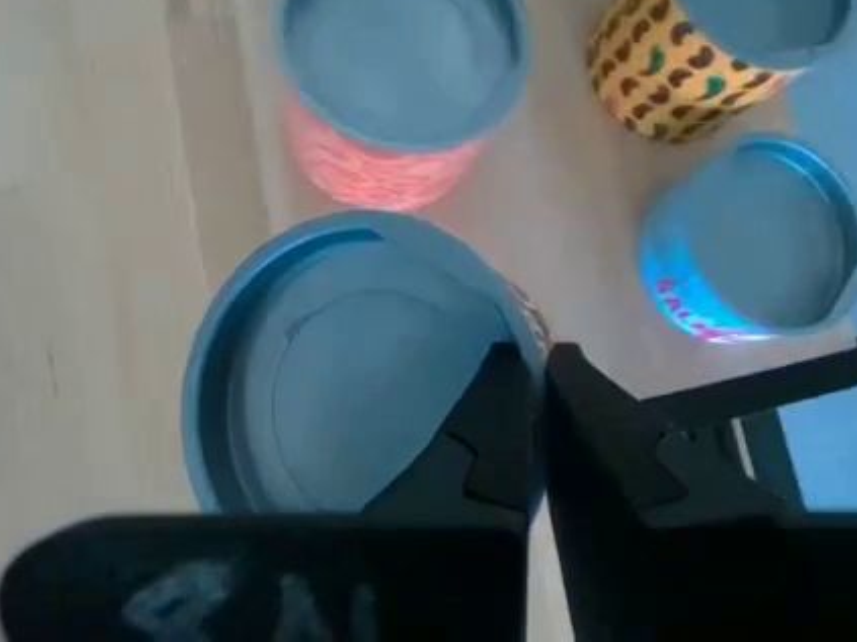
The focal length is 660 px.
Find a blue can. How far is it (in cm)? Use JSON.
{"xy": [752, 248], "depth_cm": 20.2}
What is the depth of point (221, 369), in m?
0.12
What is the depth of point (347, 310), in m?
0.12
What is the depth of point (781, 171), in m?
0.21
